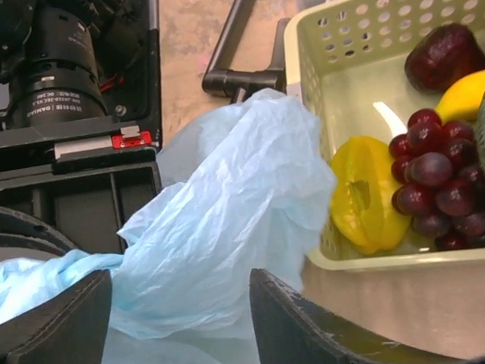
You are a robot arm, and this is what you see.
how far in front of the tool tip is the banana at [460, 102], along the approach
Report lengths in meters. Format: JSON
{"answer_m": 0.175}
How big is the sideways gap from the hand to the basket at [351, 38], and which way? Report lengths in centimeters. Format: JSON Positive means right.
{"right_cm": 14.5}
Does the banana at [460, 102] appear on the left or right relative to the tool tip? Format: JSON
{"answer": "right"}
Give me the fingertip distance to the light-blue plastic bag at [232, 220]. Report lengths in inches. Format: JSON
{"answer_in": 1.3}
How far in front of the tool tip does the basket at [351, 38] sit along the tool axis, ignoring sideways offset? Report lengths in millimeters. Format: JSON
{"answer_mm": 256}
